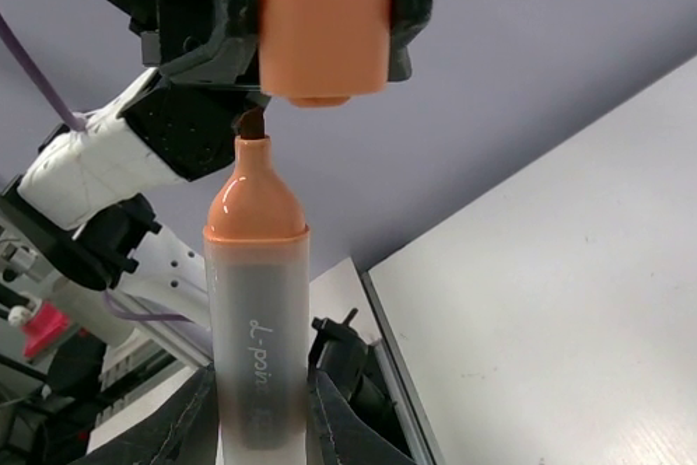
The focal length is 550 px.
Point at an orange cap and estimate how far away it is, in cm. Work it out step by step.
Position in the image: (322, 27)
Endpoints: (259, 42), (389, 42)
Size in the image = 389 - 259 = 130 px
True size ≈ 2.3 cm
Depth = focal length · true size / size in the image = 550 · 2.3 / 130 = 9.7 cm
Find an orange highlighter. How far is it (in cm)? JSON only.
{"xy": [258, 231], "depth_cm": 11.8}
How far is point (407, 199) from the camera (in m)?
0.810
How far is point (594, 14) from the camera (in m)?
0.682
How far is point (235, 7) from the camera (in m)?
0.096
